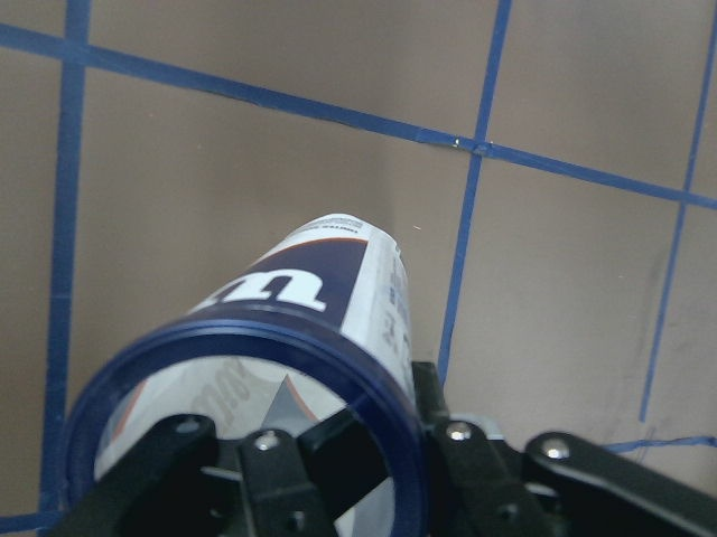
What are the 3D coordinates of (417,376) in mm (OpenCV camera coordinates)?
(16, 33, 155)

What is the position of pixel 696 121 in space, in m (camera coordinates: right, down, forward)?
(0.268, -0.118, 0.415)

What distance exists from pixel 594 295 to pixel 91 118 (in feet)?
1.183

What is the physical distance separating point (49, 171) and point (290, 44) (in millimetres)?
149

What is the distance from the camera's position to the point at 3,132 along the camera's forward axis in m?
0.263

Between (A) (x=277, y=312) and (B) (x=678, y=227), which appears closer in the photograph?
(A) (x=277, y=312)

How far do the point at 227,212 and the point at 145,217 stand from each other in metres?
0.045

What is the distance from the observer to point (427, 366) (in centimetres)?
15.9

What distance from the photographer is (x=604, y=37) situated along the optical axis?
37.7 centimetres

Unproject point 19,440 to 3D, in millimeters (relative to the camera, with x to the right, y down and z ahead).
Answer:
(-190, 95, 284)

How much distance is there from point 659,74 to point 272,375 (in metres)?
0.385

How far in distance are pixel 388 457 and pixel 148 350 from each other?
6.1 cm

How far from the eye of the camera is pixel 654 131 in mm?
402

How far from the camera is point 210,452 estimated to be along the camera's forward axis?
0.113 meters

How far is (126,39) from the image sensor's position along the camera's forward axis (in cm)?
27.3

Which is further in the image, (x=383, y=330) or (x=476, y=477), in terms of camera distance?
(x=383, y=330)

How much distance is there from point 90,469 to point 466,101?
0.987 feet

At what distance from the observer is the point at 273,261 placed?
0.173 m

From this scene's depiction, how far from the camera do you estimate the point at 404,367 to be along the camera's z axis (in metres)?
0.146

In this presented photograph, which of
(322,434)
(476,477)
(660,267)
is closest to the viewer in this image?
(476,477)

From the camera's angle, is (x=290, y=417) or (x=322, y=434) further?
(x=290, y=417)

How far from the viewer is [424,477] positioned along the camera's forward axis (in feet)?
0.387

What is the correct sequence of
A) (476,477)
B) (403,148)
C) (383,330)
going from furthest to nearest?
(403,148) > (383,330) > (476,477)
